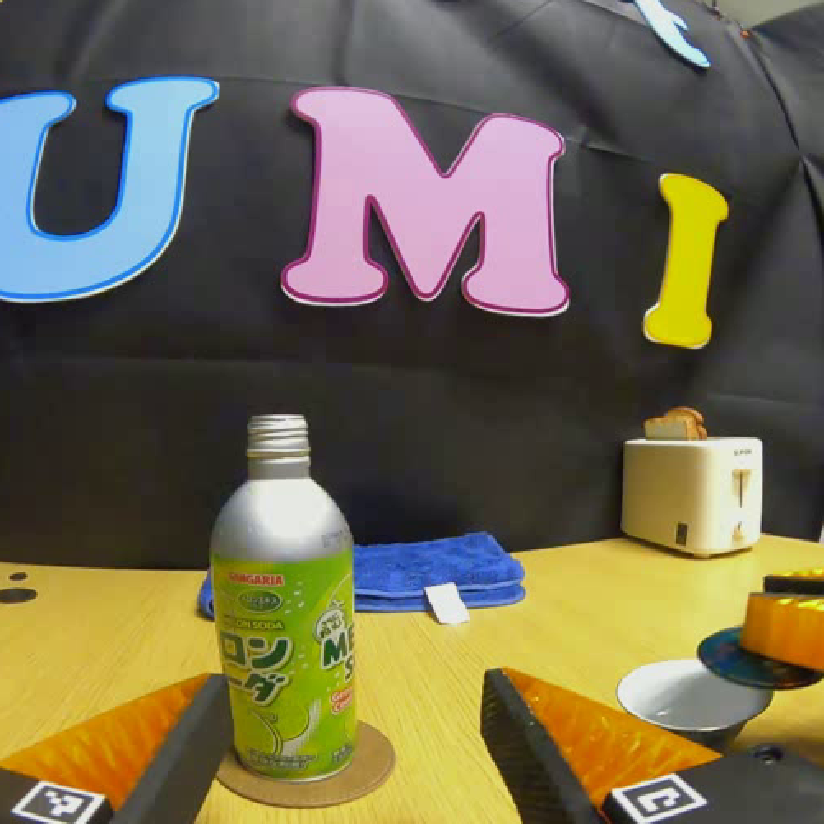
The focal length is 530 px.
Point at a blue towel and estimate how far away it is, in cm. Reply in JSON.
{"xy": [464, 558], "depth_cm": 57.7}
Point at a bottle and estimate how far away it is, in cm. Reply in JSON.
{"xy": [282, 538], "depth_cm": 20.3}
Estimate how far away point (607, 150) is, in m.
0.597
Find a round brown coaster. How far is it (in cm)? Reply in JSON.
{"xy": [356, 780], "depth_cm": 22.1}
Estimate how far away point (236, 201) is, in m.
0.521
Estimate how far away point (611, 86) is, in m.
0.572
